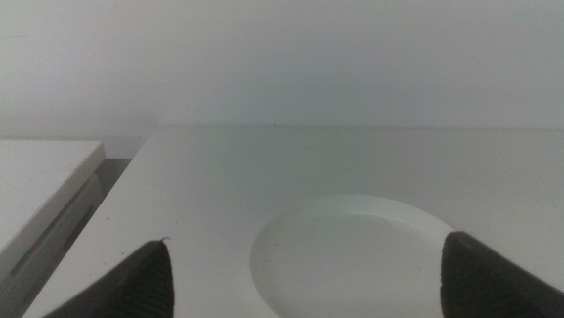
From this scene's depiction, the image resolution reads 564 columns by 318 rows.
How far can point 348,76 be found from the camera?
61.2cm

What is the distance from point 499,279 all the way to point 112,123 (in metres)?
0.647

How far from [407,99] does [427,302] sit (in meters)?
0.354

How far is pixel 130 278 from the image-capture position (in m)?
0.095

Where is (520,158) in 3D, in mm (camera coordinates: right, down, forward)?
(300, -1, 549)

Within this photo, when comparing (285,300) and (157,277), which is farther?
(285,300)

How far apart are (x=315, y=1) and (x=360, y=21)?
6.4 cm

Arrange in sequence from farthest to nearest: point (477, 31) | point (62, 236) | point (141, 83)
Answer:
point (141, 83) > point (477, 31) > point (62, 236)

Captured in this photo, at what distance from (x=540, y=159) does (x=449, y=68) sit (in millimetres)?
165

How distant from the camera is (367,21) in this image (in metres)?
0.575

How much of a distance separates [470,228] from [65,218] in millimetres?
431

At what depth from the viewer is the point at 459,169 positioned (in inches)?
20.71

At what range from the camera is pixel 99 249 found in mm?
399

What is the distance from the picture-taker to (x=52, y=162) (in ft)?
1.789

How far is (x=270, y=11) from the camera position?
0.574 metres

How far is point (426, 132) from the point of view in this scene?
0.623 metres

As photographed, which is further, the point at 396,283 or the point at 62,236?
the point at 62,236

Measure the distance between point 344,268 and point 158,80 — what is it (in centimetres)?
39.4

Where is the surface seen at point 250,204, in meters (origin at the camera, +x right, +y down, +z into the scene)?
(-0.033, 0.048, 0.463)

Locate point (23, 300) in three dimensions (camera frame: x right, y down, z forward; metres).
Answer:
(-0.244, 0.134, 0.429)

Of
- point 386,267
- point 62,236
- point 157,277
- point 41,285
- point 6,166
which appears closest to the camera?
point 157,277

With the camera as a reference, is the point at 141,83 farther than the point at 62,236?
Yes

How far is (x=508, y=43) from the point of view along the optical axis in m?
0.581
